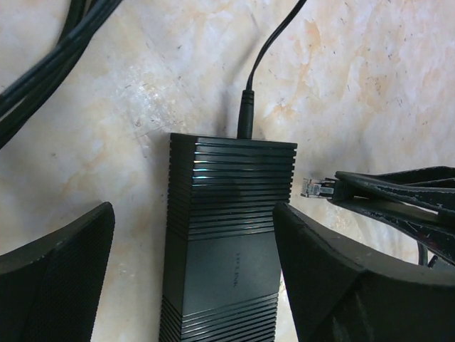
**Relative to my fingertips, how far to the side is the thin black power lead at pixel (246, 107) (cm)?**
right: 2.8

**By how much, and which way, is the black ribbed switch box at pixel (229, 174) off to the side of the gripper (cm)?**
right: 1.8

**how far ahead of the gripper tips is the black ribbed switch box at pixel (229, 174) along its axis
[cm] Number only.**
1.6

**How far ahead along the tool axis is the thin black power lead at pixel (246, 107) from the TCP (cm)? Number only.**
5.1

